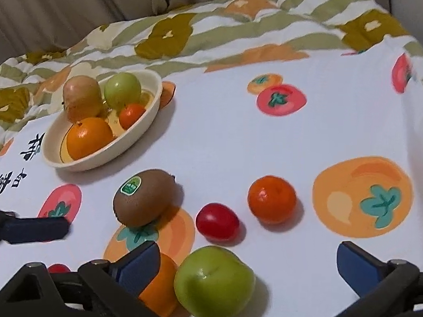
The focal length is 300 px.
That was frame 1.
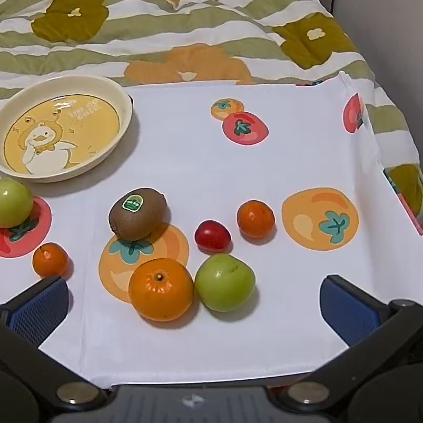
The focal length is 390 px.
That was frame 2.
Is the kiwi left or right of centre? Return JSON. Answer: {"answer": "left"}
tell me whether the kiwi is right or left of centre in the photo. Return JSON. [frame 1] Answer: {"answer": "left"}
